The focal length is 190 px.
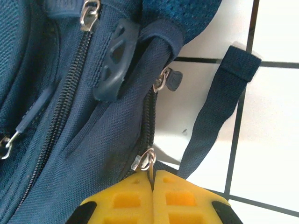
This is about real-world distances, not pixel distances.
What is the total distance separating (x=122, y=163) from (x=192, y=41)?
0.112 metres

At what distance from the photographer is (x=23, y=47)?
8.4 centimetres

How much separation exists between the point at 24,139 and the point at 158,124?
9.3 cm

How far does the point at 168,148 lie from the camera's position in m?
0.151

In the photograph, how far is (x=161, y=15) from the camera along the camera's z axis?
83mm

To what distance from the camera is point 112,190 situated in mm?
71

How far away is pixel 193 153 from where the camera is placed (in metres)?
0.141

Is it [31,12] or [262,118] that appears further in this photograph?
[262,118]

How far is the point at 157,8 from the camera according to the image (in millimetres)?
82

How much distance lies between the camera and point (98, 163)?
0.075 metres

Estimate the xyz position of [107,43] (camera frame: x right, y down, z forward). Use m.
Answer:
(-0.018, -0.030, 0.079)

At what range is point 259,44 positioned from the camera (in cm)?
13.2

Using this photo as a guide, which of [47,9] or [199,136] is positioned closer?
[47,9]

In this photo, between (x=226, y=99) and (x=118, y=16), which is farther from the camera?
(x=226, y=99)

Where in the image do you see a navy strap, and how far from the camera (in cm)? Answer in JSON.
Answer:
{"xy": [219, 102], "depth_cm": 13.7}

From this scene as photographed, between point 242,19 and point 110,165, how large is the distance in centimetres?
13.8

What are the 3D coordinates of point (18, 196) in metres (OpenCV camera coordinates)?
(-0.065, 0.041, 0.090)

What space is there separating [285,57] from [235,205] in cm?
11.1
